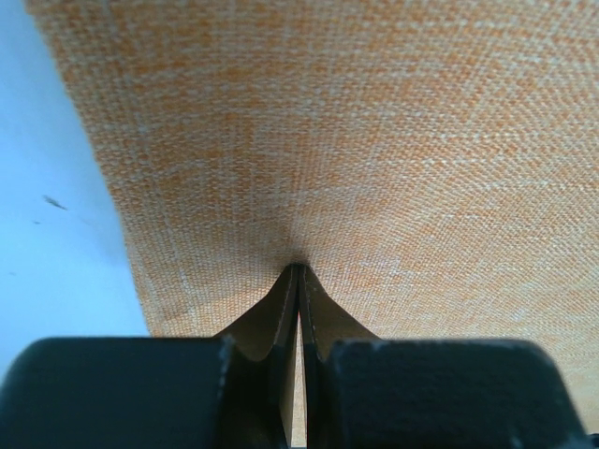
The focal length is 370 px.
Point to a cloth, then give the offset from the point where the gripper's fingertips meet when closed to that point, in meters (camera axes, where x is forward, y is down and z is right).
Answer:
[206, 187], offset (-0.050, -0.029, -0.024)

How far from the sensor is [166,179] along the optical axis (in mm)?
95

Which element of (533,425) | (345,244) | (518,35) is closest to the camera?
(533,425)

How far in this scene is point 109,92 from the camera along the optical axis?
74 millimetres

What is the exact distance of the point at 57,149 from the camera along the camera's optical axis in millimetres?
89

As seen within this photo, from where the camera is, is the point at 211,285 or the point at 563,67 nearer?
the point at 563,67

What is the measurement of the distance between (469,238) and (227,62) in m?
0.106

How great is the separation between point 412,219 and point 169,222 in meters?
0.077

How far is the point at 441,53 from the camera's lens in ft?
0.254

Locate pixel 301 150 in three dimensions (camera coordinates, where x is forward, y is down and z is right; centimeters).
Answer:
(9.4, -2.0, 0.0)

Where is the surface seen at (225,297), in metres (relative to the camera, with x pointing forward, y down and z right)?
(0.148, 0.027, -0.031)

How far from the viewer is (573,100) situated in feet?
0.299

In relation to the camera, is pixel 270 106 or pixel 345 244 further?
pixel 345 244

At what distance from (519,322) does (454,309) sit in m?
0.048

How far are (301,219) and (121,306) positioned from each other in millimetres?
90

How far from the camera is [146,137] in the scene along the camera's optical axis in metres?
0.084

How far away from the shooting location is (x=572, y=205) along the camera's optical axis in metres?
0.125

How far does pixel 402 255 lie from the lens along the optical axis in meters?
0.140
